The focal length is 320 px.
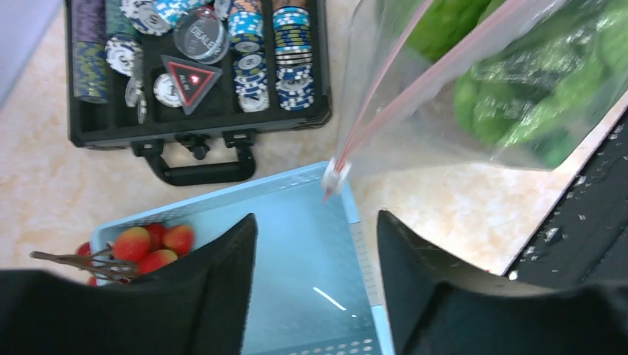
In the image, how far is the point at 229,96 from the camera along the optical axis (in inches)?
14.31

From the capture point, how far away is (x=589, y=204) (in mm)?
343

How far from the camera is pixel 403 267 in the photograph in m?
0.100

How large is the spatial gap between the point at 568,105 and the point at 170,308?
0.132 meters

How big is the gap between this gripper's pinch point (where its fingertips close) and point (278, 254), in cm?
26.5

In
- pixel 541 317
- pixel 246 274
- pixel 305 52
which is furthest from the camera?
pixel 305 52

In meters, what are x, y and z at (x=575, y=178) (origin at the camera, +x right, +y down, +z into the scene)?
(0.282, 0.001, 0.347)

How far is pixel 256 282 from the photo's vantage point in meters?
0.402

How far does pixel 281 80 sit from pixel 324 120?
0.066m

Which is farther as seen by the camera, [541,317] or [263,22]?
[263,22]

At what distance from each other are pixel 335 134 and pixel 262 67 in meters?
0.115

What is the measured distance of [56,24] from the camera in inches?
18.74

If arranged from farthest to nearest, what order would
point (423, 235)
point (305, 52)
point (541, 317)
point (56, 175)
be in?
point (56, 175) → point (423, 235) → point (305, 52) → point (541, 317)

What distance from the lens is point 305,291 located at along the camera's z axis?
1.282ft

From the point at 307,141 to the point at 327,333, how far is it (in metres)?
0.235

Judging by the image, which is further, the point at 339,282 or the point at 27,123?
the point at 27,123

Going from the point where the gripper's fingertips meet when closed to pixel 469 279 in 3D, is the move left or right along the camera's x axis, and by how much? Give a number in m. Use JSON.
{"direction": "right", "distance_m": 0.035}

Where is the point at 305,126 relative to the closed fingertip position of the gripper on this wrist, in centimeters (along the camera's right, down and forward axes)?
(-1.6, -7.8, 22.2)

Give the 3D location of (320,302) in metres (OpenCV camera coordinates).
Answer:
(0.001, 0.152, 0.387)

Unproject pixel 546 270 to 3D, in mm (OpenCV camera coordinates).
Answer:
(249, 102, 347)

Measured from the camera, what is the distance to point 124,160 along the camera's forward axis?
17.51 inches

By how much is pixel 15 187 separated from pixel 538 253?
714mm

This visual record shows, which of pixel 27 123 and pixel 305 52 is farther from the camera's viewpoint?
pixel 27 123

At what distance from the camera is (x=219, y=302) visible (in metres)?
0.090

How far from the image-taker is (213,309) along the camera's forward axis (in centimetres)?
8.5

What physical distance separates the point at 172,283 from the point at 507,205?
37.8cm

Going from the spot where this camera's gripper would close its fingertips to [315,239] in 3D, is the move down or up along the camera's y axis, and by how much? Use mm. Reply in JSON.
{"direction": "down", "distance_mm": 56}
